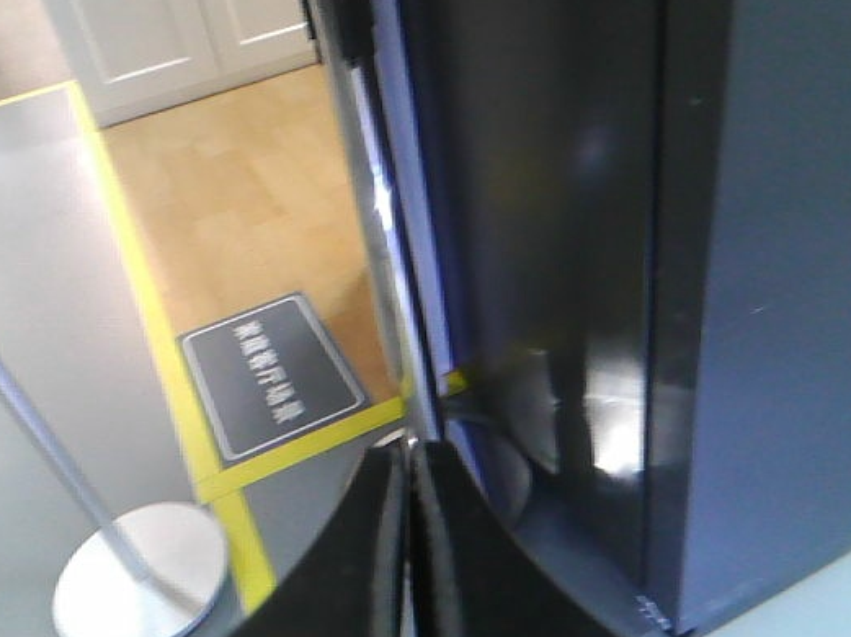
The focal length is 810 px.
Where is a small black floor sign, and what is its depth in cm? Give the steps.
Position in the image: (271, 374)
Opposite edges: (202, 402), (335, 346)
Size in the image = √((335 − 202)² + (402 − 346)²) = 144 px
True size ≈ 29.0 cm
Depth = focal length × true size ÷ size in the image = 810 × 29.0 ÷ 144 = 163.1 cm
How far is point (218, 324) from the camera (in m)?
1.830
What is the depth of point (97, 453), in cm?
156.9
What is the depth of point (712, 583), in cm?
101.4
